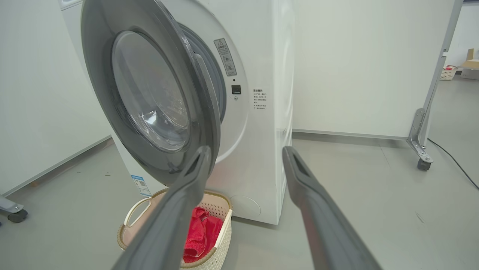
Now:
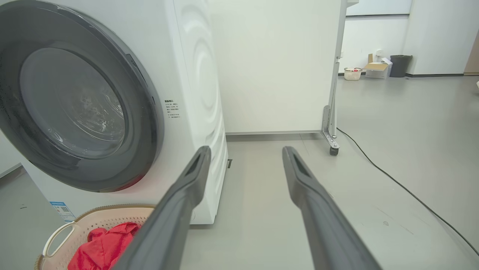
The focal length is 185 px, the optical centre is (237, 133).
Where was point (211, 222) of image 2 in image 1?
[276, 222]
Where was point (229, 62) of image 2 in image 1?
[304, 53]
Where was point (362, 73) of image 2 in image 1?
[457, 72]
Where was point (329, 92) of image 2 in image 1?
[426, 92]
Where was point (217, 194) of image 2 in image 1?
[282, 194]
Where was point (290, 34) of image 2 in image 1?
[384, 20]
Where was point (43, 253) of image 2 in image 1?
[124, 223]
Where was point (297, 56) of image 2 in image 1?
[389, 46]
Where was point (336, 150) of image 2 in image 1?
[427, 164]
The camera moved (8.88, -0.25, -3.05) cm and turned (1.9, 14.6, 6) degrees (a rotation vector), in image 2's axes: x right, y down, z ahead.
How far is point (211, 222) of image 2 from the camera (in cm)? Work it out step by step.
Same point in image 1: (276, 222)
Lens distortion: small
With the camera's turn undone = (276, 222) rotated by (-1.9, -14.6, -6) degrees = (238, 225)
Parallax in x = 238 - 211 = 27 px
Pixels from centre = 238 - 237 = 1 px
Depth = (focal length * move right - pixels from centre * move ahead) / parallax = (185 * 8.88 - 1 * (-3.05)) / 27 = (1642.8 - (-3.05)) / 27 = 1645.85 / 27 = 61.0 cm
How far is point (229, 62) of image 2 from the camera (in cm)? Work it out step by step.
Same point in image 1: (304, 53)
Lens distortion: small
With the camera's turn undone = (304, 53) rotated by (-1.9, -14.6, -6) degrees = (246, 60)
Parallax in x = 246 - 229 = 17 px
Pixels from centre = 246 - 237 = 9 px
Depth = (focal length * move right - pixels from centre * move ahead) / parallax = (185 * 8.88 - 9 * (-3.05)) / 17 = (1642.8 - (-27.45)) / 17 = 1670.25 / 17 = 98.2 cm
